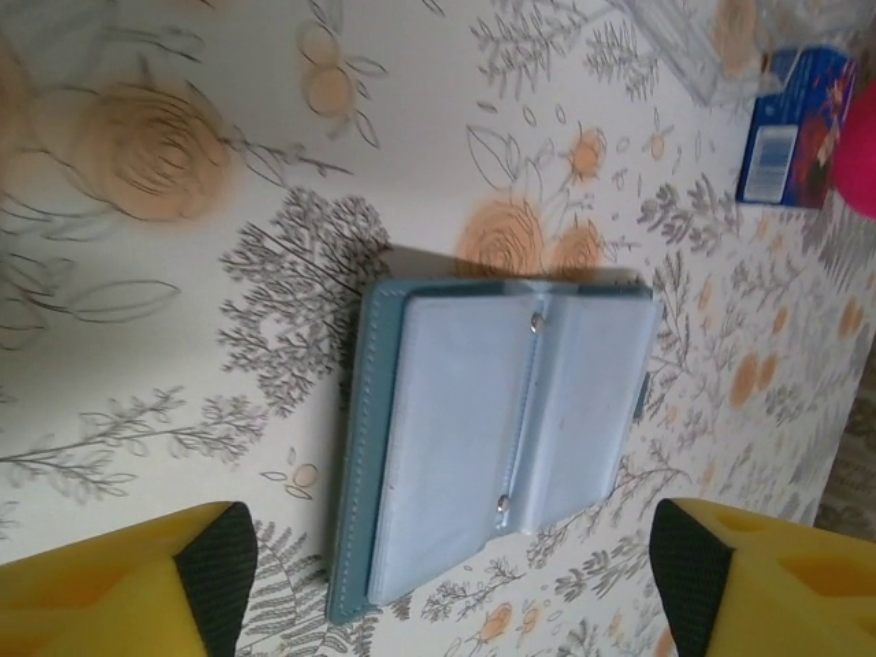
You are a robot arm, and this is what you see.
Distance between end-effector fingertips and the teal stitched wallet at (497, 390)? The gap is 9 centimeters.
Which way is the small blue box at (795, 122) from the hand, and how far along each of the hand's axes? Should be 17 centimeters right, 5 centimeters up and 20 centimeters forward.
